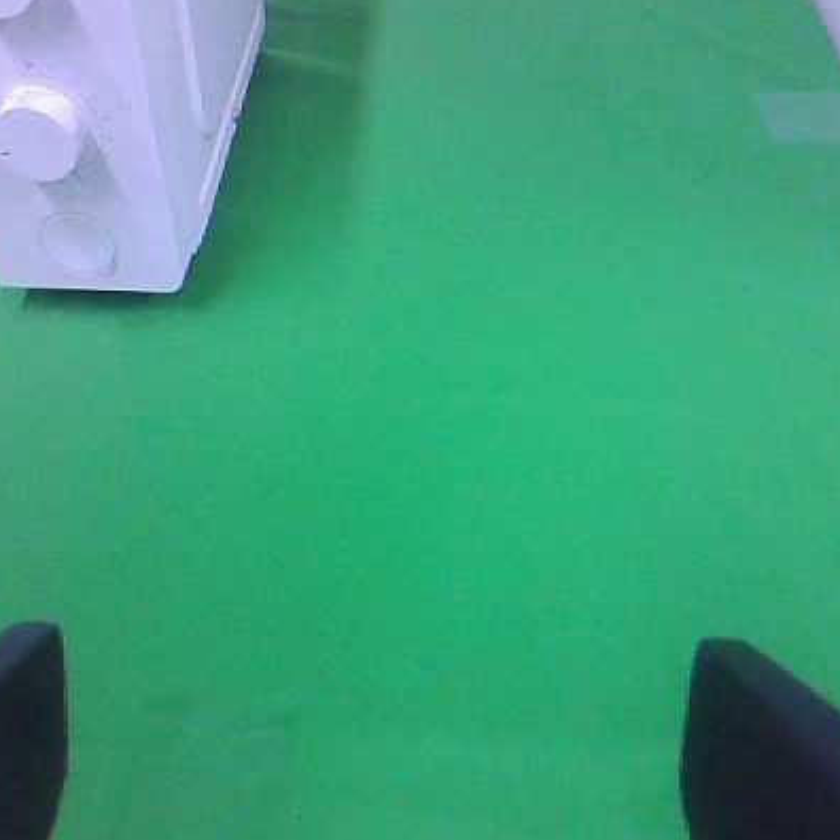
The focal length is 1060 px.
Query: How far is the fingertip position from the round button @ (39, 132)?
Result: Looks like 0.383m.
